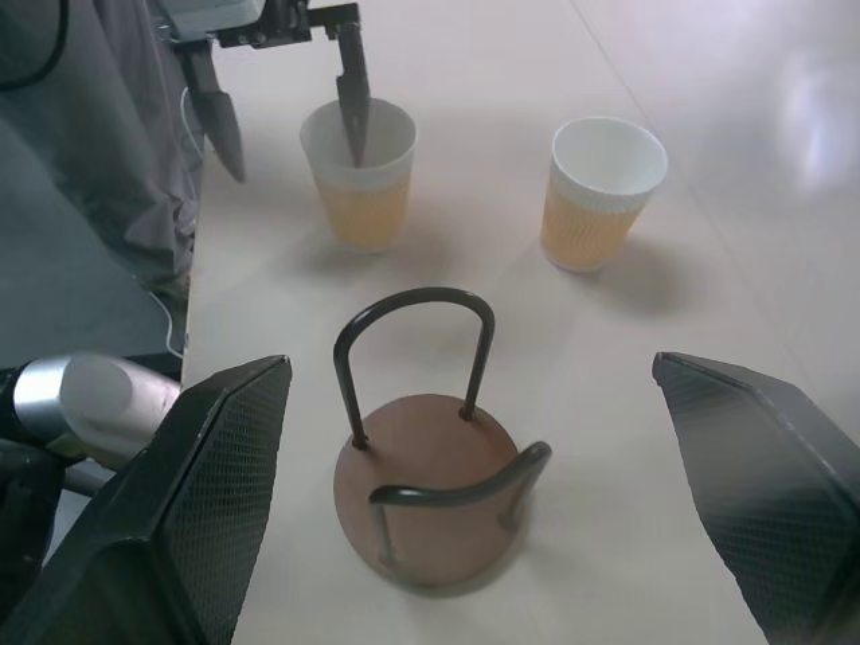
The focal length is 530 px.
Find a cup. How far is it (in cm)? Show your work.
Position in the image: (610, 161)
Endpoints: (595, 268), (614, 119)
Apparent size = √((614 - 595)² + (268 - 119)²) = 150 px
Real size ≈ 9.9 cm
Depth = focal length · real size / apparent size = 530 · 9.9 / 150 = 35.0 cm
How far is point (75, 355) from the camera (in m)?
0.417
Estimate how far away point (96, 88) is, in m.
0.811
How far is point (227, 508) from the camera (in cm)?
7.2
